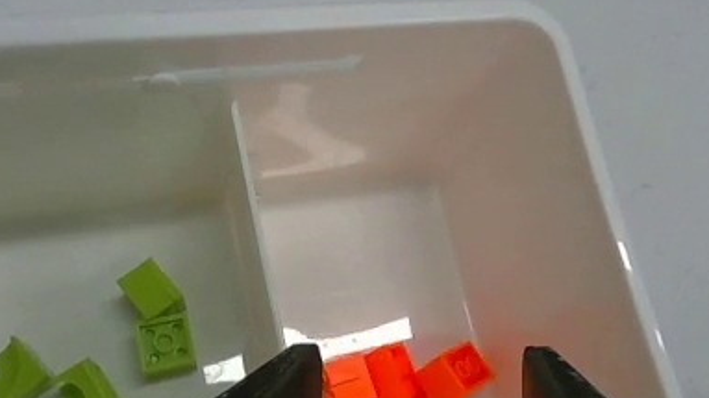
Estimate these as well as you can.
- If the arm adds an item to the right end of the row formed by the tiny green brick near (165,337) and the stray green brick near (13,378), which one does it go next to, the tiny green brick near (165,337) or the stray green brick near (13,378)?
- The tiny green brick
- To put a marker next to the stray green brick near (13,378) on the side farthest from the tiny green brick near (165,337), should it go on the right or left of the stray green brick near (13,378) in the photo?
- Left
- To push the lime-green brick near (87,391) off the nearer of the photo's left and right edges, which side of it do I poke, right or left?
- Right
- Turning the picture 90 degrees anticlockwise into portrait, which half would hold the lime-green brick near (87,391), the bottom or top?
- Bottom
